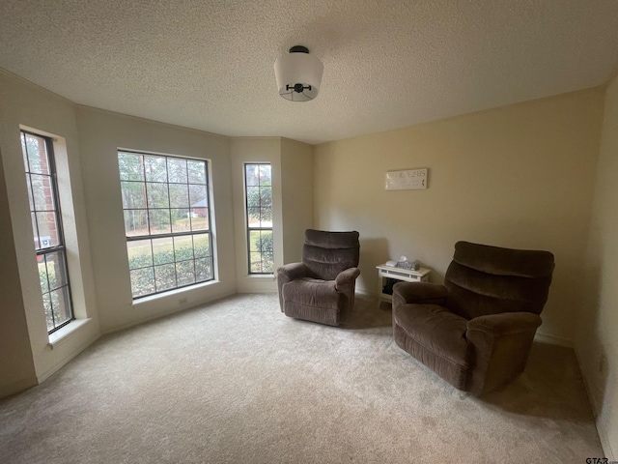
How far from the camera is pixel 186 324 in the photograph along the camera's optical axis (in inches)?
111

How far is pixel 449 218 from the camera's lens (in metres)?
2.87

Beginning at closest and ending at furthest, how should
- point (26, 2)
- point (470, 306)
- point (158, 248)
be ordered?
point (26, 2), point (470, 306), point (158, 248)

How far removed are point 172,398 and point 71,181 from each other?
2159mm

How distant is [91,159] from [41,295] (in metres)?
1.34

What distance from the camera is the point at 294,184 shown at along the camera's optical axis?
12.4 feet

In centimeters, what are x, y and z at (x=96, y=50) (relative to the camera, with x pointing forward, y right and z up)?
(151, -132, 112)

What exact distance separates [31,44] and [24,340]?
2.04 meters

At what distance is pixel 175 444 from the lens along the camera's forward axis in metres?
1.42

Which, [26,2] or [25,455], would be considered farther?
[25,455]

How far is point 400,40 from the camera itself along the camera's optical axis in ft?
4.67

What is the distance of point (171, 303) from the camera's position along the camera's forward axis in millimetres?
3098

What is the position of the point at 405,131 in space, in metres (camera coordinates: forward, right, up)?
(3.11, 1.23, 1.28)

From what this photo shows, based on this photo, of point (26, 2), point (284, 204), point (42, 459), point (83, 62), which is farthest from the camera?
point (284, 204)

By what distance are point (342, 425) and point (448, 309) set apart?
144cm

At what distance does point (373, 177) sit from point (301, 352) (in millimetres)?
2445

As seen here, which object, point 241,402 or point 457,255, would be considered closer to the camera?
point 241,402

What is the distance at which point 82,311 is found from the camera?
2.43 metres

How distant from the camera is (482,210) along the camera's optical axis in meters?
2.64

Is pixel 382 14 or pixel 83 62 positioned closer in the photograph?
pixel 382 14

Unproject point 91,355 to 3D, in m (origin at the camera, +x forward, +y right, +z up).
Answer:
(2.26, -2.03, -1.15)

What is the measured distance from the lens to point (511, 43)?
4.73 ft

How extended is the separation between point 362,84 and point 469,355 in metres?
2.16
